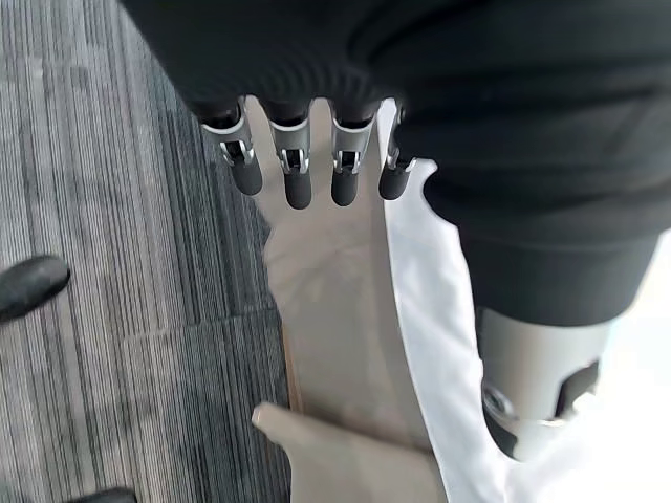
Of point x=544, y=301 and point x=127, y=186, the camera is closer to point x=544, y=301.
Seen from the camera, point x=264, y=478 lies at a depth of 0.747 m.
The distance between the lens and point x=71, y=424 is 0.587 m.
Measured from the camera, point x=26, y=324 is 0.566 m away.
